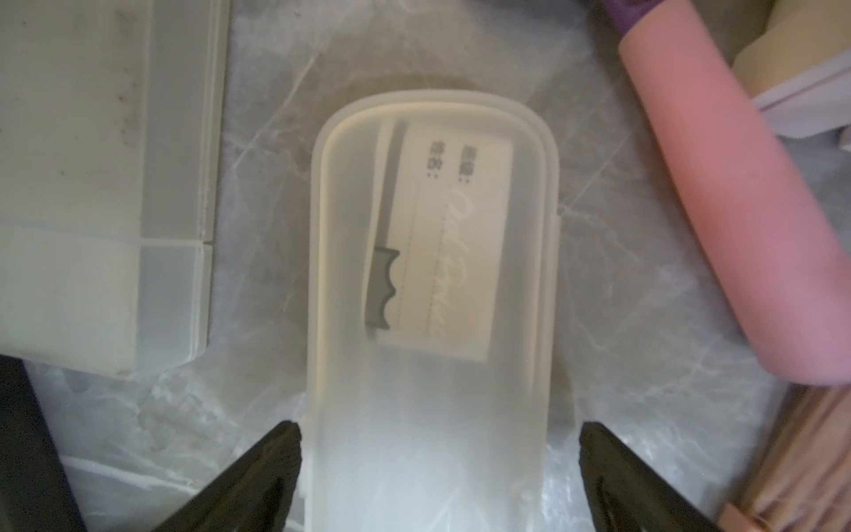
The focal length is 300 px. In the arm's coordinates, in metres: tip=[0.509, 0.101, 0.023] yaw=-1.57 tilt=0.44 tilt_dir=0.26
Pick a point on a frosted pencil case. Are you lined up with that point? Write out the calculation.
Frosted pencil case: at (432, 276)
Where the gripper would land: (435, 414)
Error right in the picture ≈ 0.000 m
Error up in the picture ≈ 0.047 m
Picture right, in the arm's axes = (cos(yaw), sin(yaw)) = (cos(-1.57), sin(-1.57)) = (0.001, -1.000)
Picture up, in the arm's axes = (-sin(yaw), cos(yaw)) = (1.000, 0.001)
Move = error right * picture right + error up * picture up = 0.000 * (0.001, -1.000) + 0.047 * (1.000, 0.001) = (0.047, 0.000) m
Goal = tip + move = (0.509, 0.101) + (0.047, 0.000) = (0.556, 0.101) m
Length of the move = sqrt(0.047^2 + 0.000^2) = 0.047 m
Lined up (within 0.02 m)? 0.047 >= 0.02, so no
